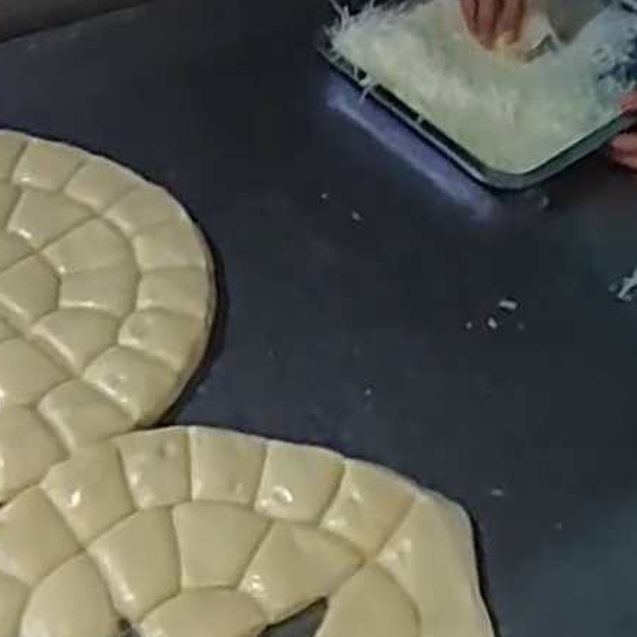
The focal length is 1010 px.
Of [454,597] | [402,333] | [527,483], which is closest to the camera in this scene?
[454,597]

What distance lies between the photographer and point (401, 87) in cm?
81.6

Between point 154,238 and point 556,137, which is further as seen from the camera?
point 556,137

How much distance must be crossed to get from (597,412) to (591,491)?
0.059 meters

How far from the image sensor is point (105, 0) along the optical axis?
91.5 cm

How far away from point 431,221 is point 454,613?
0.312 meters

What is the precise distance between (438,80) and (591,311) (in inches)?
9.86

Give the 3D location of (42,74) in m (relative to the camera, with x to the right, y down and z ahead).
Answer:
(-0.260, -0.230, 0.927)

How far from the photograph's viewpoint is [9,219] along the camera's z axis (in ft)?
2.379

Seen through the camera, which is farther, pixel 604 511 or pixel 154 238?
pixel 154 238

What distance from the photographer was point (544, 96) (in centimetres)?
84.9

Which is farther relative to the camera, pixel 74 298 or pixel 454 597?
pixel 74 298

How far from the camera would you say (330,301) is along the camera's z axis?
738 millimetres

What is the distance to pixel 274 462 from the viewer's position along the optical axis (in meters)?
0.619

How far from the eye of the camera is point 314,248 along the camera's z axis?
762 mm

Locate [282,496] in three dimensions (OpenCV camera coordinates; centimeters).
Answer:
(-2.2, 10.6, 60.6)

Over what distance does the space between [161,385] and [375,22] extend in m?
0.405

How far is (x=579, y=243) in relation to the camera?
770 mm

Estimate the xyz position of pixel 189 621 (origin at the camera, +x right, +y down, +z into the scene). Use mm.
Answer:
(-72, 168, 564)

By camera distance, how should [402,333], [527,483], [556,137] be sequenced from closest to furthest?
[527,483] < [402,333] < [556,137]

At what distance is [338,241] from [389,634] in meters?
0.308

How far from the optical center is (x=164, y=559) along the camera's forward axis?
582mm

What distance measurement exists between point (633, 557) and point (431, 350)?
18.6 cm
